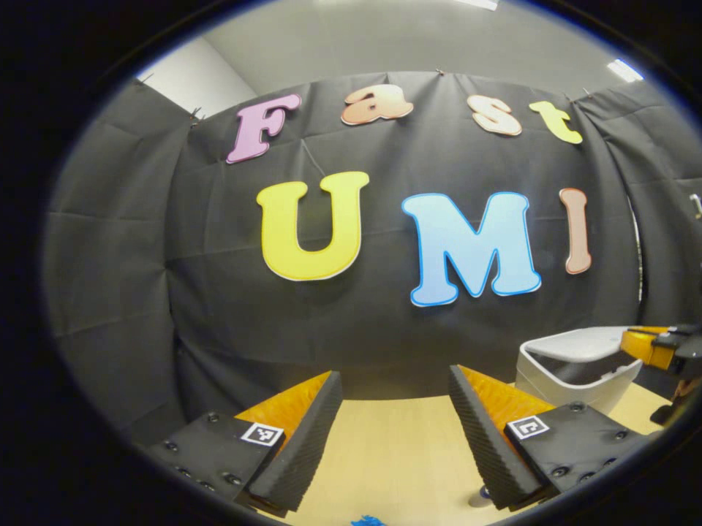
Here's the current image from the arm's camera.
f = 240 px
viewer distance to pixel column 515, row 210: 44 centimeters
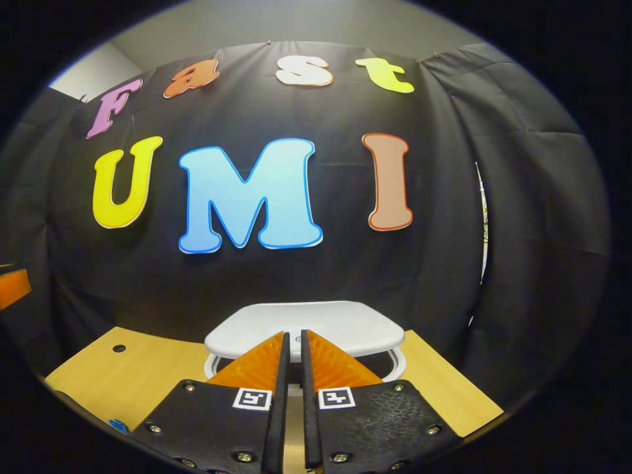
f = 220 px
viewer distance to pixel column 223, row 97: 43 centimeters
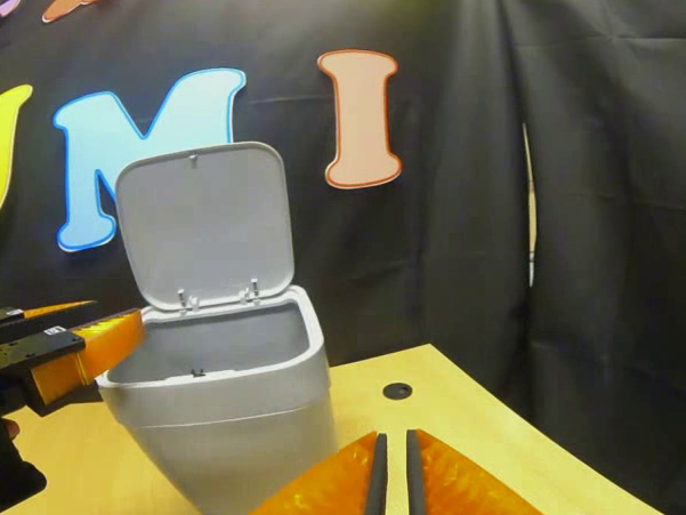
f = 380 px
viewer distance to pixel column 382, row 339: 77 centimeters
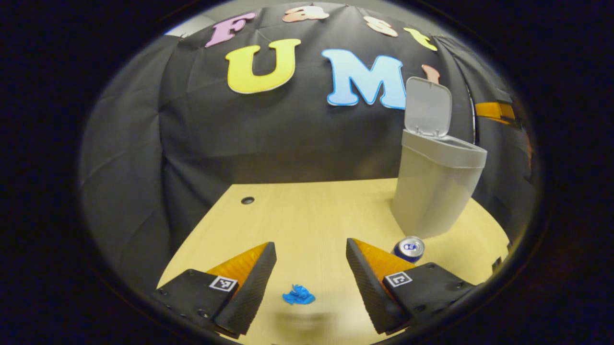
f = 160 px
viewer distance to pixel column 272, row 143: 57 centimeters
